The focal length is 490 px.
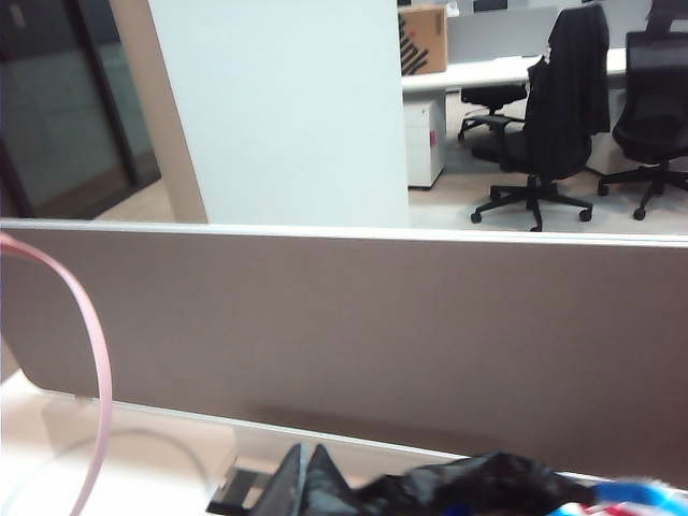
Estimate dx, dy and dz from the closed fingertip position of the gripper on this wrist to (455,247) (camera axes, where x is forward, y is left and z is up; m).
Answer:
(0.395, -0.114, 0.046)

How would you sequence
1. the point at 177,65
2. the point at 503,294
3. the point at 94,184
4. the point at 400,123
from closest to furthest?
the point at 503,294 < the point at 177,65 < the point at 400,123 < the point at 94,184

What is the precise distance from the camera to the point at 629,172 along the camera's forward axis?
3.302m

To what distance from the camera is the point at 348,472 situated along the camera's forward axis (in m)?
0.666

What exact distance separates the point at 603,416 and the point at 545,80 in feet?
7.844

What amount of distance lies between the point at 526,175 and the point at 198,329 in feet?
11.539

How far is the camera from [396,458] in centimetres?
63.4

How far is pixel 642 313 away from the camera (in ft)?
1.559

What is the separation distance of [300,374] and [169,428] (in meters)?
0.282

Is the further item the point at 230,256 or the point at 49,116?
the point at 49,116

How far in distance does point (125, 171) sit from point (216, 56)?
2.416 metres

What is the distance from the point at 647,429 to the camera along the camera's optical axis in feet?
1.790

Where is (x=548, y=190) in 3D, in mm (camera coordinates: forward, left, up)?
(3136, -1269, 420)

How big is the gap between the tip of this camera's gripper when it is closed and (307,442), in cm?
61.9

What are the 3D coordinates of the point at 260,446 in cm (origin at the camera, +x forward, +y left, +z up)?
(70.3, 12.8, -27.3)

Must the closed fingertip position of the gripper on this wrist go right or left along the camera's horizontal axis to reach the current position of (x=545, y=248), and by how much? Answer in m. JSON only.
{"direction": "right", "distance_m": 0.195}

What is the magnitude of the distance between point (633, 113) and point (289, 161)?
2.257m

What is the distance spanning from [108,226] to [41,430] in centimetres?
42.2

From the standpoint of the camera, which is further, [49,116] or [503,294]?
[49,116]

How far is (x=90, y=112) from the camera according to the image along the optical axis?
3.589m

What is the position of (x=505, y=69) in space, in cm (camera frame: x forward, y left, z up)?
(360.1, -114.0, 137.3)

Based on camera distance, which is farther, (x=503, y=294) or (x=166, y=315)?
(x=166, y=315)

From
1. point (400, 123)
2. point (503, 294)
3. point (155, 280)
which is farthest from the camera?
point (400, 123)

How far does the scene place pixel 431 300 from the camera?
20.97 inches

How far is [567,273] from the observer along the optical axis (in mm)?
474

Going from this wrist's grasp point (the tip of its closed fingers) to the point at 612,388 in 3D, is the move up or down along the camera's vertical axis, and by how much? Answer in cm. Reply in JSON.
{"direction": "down", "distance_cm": 10.5}

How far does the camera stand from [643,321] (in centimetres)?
48.0
